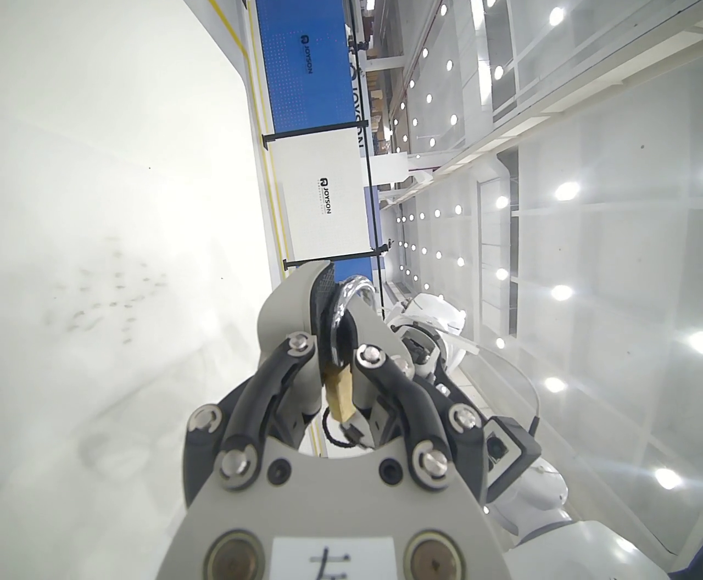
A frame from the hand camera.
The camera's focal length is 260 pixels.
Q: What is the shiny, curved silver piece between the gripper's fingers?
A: It is the shackle of a padlock.
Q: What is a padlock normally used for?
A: Locking things securely
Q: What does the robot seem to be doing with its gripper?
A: Holding an object between its fingers
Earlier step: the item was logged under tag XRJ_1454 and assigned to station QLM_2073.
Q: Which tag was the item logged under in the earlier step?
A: XRJ_1454
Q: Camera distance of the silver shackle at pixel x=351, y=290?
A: approx. 0.13 metres
